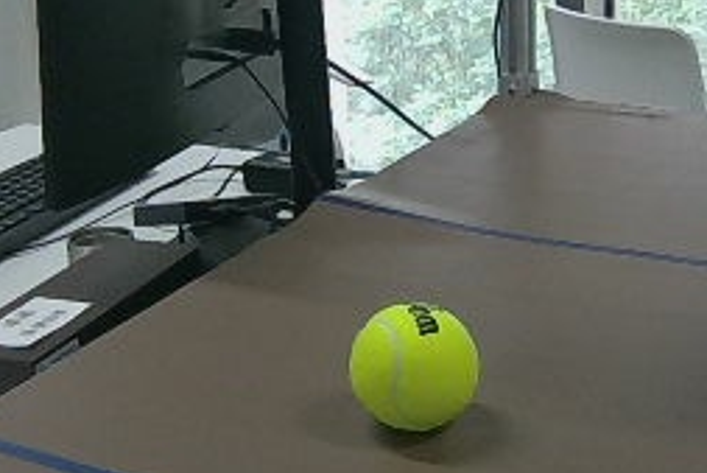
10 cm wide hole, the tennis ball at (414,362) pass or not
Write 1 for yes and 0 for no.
1
